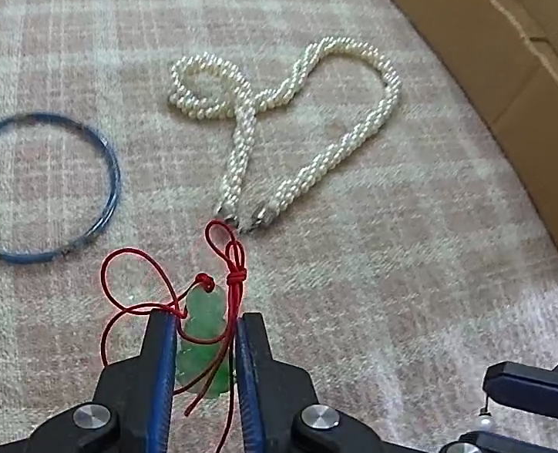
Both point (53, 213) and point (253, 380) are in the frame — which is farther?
point (53, 213)

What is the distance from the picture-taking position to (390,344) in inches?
7.17

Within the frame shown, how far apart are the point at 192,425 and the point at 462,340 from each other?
11.9cm

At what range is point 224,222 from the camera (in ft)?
0.600

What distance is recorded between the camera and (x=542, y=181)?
23.1cm

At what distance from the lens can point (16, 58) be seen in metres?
0.188

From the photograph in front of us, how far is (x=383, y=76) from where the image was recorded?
0.818 feet

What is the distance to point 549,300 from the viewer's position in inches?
8.61

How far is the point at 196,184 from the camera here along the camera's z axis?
0.189 m

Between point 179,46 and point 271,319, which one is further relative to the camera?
point 179,46

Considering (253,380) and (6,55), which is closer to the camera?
(253,380)

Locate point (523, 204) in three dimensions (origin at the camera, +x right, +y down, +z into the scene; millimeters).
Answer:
(138, -11, 240)

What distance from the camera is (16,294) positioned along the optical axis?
147 mm

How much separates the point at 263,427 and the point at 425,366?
0.123 meters

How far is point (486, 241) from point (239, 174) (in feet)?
0.414

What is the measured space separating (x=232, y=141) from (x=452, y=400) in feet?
0.479

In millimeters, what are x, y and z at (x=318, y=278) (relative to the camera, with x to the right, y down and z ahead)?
(16, 20, 185)

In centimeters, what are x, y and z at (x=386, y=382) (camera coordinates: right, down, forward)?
(4.3, 6.0, 17.5)

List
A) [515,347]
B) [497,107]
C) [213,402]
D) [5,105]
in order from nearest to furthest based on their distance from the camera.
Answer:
[213,402] < [5,105] < [515,347] < [497,107]

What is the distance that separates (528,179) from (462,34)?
0.297 feet

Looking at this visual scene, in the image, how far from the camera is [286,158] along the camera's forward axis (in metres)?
0.206

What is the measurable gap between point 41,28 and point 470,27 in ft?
0.761

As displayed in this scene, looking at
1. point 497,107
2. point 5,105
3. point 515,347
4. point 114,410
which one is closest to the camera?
point 114,410
